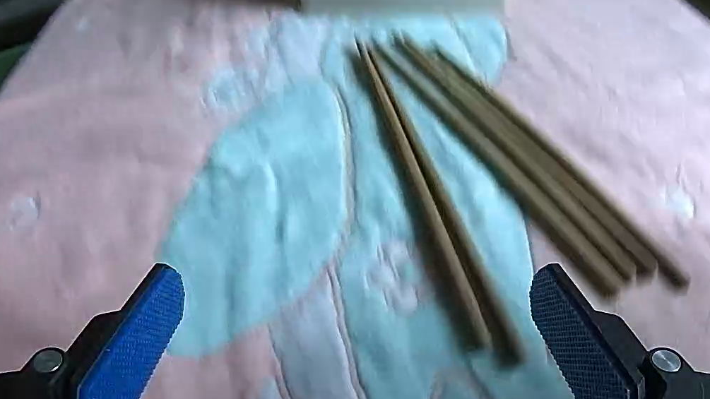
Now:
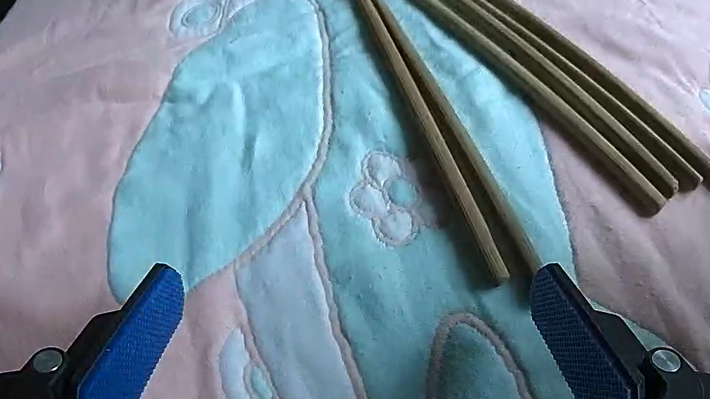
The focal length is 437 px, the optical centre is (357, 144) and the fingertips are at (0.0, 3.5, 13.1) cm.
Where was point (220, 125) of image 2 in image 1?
[255, 202]
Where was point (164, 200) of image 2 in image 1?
[205, 264]
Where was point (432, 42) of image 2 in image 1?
[440, 144]
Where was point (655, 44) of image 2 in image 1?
[633, 147]
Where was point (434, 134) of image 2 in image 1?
[436, 222]
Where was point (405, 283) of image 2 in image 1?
[410, 344]
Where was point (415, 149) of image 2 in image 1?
[421, 236]
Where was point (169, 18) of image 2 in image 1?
[202, 88]
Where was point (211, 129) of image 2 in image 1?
[247, 205]
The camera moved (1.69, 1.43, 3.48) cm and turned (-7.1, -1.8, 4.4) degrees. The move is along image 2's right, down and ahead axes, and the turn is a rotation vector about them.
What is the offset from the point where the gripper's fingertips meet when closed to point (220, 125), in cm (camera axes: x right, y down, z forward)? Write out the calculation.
Match in image 1: (255, 202)
Lens distortion: small
Corrected for the turn = (255, 202) rotated by (7.1, 1.8, -4.4) degrees = (273, 154)
Disparity in x = 273 - 220 = 53 px
Pixels from centre = 273 - 357 = -84 px
Depth = (focal length * move right - pixels from centre * move ahead) / disparity = (437 * 1.69 - (-84) * 3.48) / 53 = (738.53 - (-292.32)) / 53 = 1030.85 / 53 = 19.4 cm
Right of the camera ≈ -6.3 cm
Down from the camera ≈ -0.9 cm
From the fingertips = (right, down, depth) - fingertips = (-6.3, -0.9, 19.4) - (0.0, 3.5, 13.1) = (-6.3, -4.4, 6.3) cm
Between the fingers? no
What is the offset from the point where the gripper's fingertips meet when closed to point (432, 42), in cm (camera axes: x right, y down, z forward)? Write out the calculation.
Match in image 1: (440, 144)
Lens distortion: small
Corrected for the turn = (440, 144) rotated by (7.1, 1.8, -4.4) degrees = (453, 82)
Disparity in y = 82 - 42 = 40 px
Pixels from centre = 82 - 144 = -62 px
Depth = (focal length * move down - pixels from centre * move ahead) / disparity = (437 * 1.43 - (-62) * 3.48) / 40 = (624.91 - (-215.76)) / 40 = 840.67 / 40 = 21.0 cm
Right of the camera ≈ 3.7 cm
Down from the camera ≈ -5.1 cm
From the fingertips = (right, down, depth) - fingertips = (3.7, -5.1, 21.0) - (0.0, 3.5, 13.1) = (3.7, -8.6, 7.9) cm
Between the fingers? no
